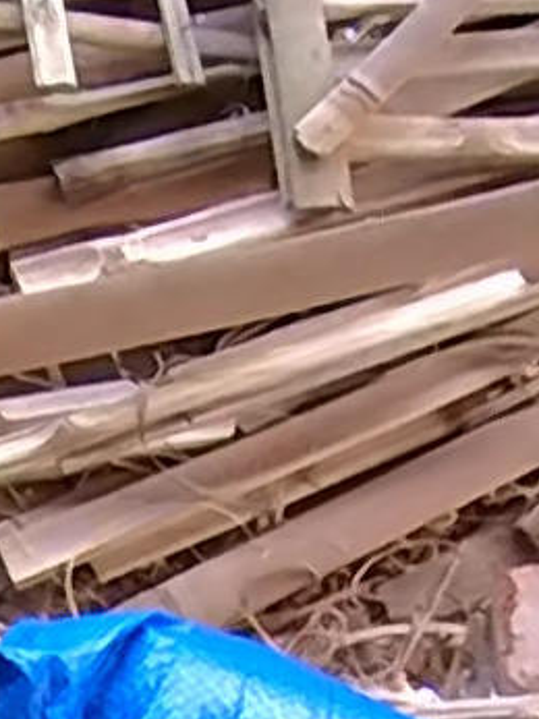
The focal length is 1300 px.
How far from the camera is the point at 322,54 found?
0.698 meters

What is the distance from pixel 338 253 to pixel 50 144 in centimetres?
20.2

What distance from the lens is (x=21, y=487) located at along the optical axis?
0.684 metres

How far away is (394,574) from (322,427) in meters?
0.082

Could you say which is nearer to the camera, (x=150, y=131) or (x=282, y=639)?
(x=282, y=639)

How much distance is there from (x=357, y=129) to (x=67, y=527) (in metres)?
0.256

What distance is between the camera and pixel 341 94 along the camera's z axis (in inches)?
27.01

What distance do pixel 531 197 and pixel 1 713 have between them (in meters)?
0.376

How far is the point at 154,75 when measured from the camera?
73.1 centimetres

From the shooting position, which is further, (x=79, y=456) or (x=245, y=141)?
(x=245, y=141)

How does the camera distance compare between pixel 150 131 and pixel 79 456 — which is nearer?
pixel 79 456

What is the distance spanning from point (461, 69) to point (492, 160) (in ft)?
0.201

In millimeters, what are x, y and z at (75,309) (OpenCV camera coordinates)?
(-89, -23, 590)

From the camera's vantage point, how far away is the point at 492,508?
677 mm

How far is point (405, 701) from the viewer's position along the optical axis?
1.940 ft

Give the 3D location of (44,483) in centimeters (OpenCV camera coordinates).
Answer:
(-11.9, 6.6, 68.4)

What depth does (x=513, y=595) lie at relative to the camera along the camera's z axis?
0.624 meters

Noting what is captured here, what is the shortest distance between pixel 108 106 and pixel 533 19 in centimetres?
24.5

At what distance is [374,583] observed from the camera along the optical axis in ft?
2.171

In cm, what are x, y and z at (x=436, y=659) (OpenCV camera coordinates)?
(7.9, 14.4, 63.5)

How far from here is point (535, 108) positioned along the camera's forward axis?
74.1cm
